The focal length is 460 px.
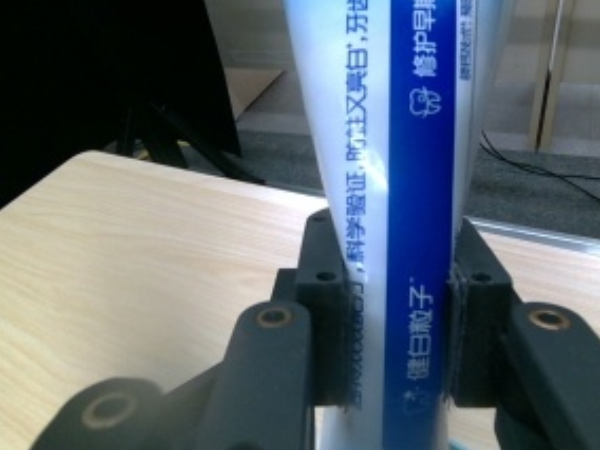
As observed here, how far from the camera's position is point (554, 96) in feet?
4.232

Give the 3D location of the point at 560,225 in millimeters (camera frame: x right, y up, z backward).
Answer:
(722, 0, -1206)

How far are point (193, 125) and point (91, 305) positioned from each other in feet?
4.154

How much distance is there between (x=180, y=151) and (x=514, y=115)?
1170mm

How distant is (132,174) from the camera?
551mm

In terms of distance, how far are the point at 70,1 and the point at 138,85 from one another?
30.6cm

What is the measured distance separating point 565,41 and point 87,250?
126.9 cm

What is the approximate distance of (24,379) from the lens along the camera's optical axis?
1.217 ft

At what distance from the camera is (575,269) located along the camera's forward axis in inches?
12.66

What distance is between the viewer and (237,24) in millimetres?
1682

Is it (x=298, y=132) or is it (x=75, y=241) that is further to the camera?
(x=298, y=132)

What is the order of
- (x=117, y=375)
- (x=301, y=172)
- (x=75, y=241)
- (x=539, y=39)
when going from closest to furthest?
(x=117, y=375)
(x=75, y=241)
(x=539, y=39)
(x=301, y=172)

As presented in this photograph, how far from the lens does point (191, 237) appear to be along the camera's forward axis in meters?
0.447

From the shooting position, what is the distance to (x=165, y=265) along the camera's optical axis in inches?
16.77

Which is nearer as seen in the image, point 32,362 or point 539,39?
point 32,362

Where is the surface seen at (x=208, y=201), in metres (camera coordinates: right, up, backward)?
(-0.093, 0.024, -0.481)

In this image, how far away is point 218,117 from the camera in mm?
1555
